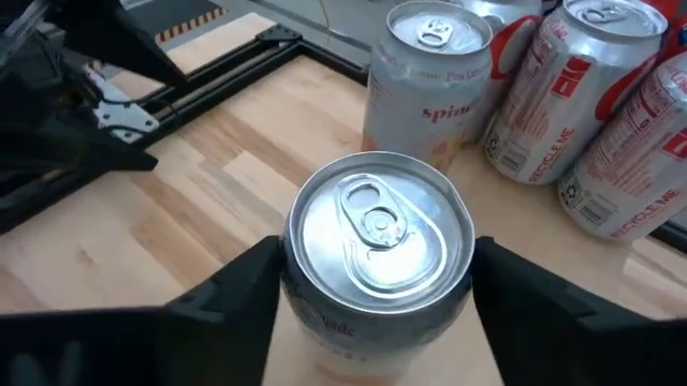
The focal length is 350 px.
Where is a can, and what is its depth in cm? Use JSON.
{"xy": [430, 60], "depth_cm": 16.4}
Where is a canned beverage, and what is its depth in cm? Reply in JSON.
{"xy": [595, 46], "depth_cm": 18.4}
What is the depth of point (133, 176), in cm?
44.3
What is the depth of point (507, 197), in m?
0.264
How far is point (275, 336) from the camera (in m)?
0.198
